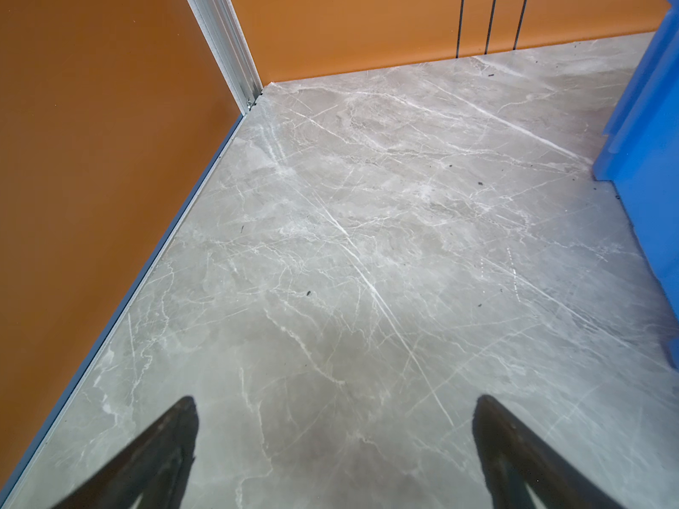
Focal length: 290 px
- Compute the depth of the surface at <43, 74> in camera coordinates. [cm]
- Depth: 23.8cm.
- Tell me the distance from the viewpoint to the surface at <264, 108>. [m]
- The surface at <264, 108> sits about 0.427m away.
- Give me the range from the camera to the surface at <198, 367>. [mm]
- 215mm.
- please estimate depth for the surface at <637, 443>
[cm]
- The depth is 14.1cm.
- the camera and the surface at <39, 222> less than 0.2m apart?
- no
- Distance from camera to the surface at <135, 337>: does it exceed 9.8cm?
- yes
